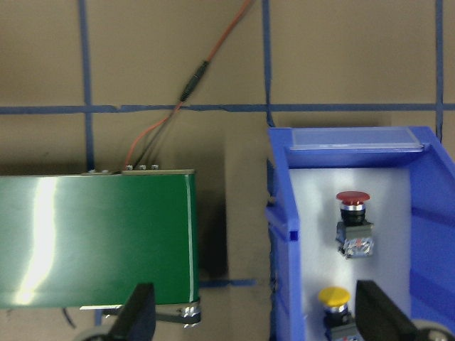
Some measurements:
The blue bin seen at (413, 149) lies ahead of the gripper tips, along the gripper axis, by 23 cm.
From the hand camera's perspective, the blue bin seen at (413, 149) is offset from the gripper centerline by 6 cm up.
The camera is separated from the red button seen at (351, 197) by 40 cm.
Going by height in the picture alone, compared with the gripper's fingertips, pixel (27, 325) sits lower.
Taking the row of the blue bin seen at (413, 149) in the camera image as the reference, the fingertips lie below it.
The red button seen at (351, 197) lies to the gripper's right.
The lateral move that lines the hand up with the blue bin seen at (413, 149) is 20 cm right.
